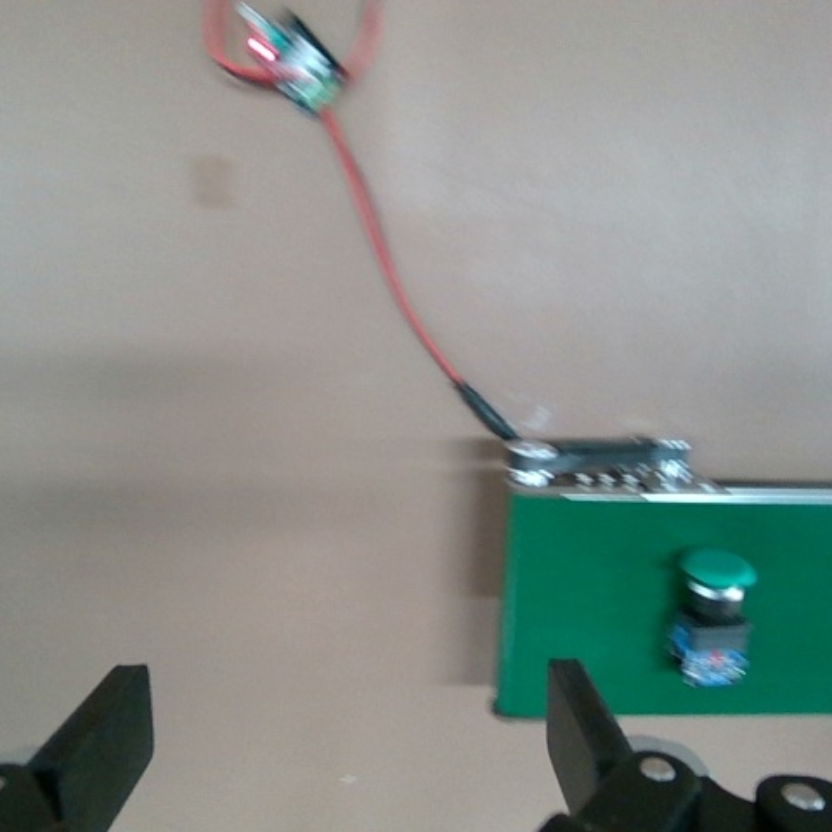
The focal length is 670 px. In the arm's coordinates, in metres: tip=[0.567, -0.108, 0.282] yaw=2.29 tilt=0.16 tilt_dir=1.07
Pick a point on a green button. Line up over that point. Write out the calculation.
Green button: pixel (715, 567)
Where the gripper would land: (355, 413)
Error right in the image: about 0.216 m
Error up in the image: about -0.087 m
Image right, in the arm's axes = (cos(yaw), sin(yaw)) = (cos(2.29), sin(2.29)) = (-0.659, 0.752)
Image up, in the arm's axes = (-sin(yaw), cos(yaw)) = (-0.752, -0.659)
Move = error right * image right + error up * image up = 0.216 * (-0.659, 0.752) + (-0.087) * (-0.752, -0.659) = (-0.077, 0.220) m
New position = tip + move = (0.567, -0.108) + (-0.077, 0.220) = (0.490, 0.112) m
Distance to move = sqrt((-0.077)^2 + 0.220^2) = 0.233 m
Lined up before the move (within 0.02 m)? 0.233 >= 0.02, so no
